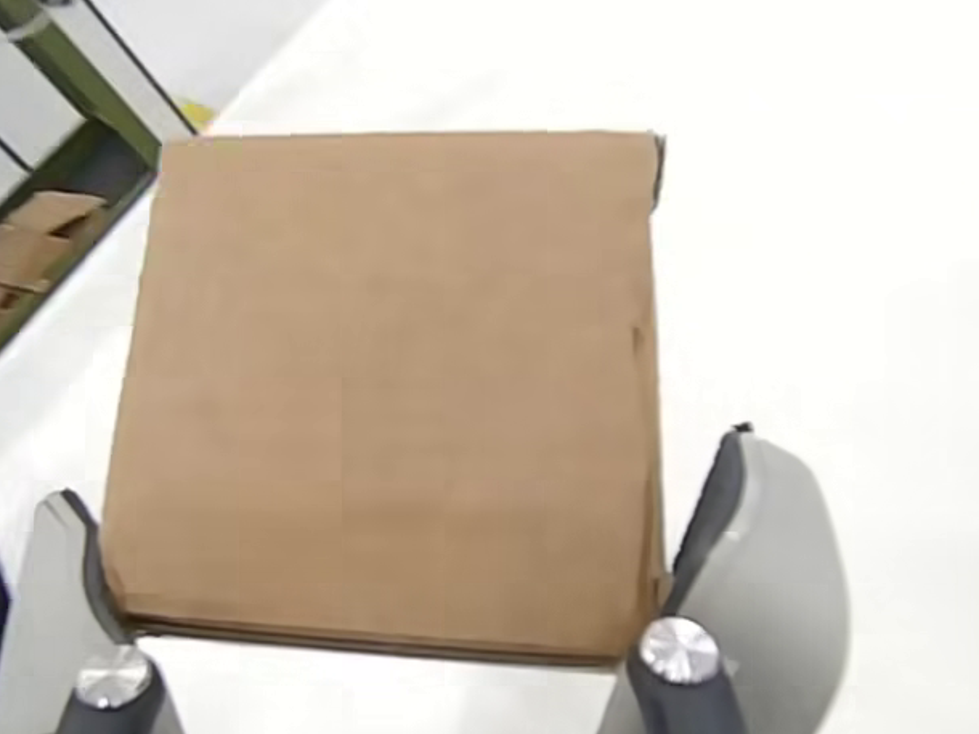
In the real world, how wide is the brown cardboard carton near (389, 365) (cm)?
8.1 cm
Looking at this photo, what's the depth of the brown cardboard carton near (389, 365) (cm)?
11.3 cm
